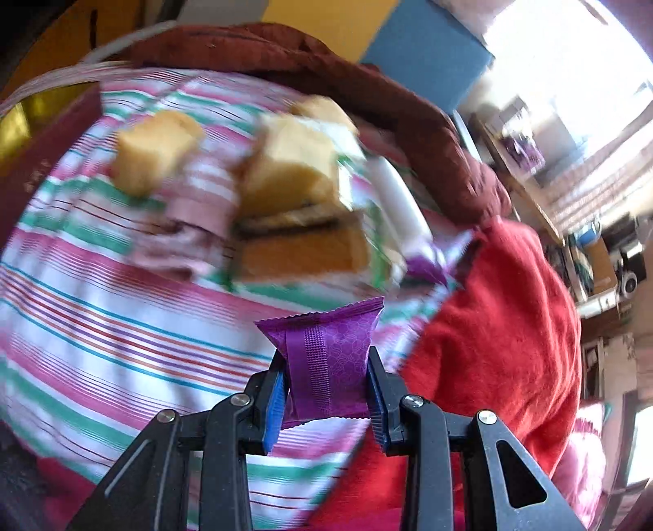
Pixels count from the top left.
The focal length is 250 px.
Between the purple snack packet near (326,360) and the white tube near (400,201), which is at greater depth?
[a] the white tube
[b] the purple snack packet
[a] the white tube
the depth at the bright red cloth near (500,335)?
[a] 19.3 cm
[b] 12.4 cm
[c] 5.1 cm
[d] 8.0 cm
[a] 19.3 cm
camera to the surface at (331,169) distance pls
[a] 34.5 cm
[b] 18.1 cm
[b] 18.1 cm
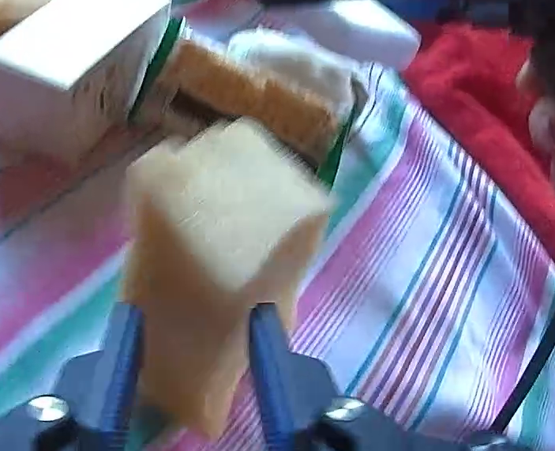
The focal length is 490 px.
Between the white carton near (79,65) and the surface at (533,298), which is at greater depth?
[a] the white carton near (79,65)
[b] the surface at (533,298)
[b] the surface at (533,298)
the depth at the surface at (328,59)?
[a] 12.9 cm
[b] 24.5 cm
[b] 24.5 cm
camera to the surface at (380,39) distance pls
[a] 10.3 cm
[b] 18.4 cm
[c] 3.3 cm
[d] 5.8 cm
[b] 18.4 cm
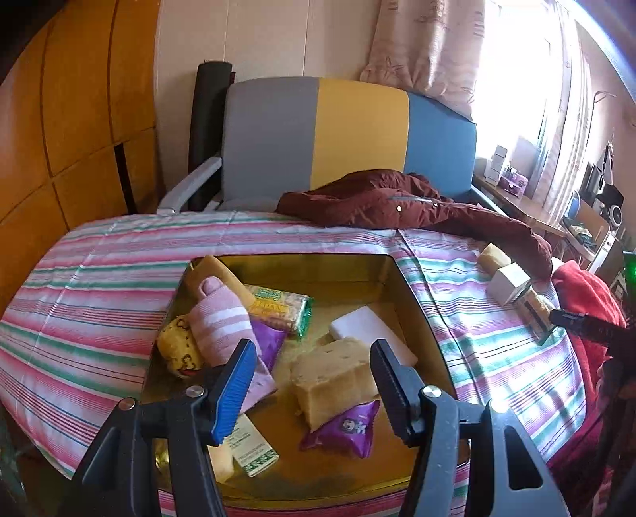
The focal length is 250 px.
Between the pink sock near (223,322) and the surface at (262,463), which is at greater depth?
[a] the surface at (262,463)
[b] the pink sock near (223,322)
[b] the pink sock near (223,322)
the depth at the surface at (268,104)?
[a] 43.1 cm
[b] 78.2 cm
[b] 78.2 cm
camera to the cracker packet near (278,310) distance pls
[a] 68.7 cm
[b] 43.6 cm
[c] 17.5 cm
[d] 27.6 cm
[d] 27.6 cm
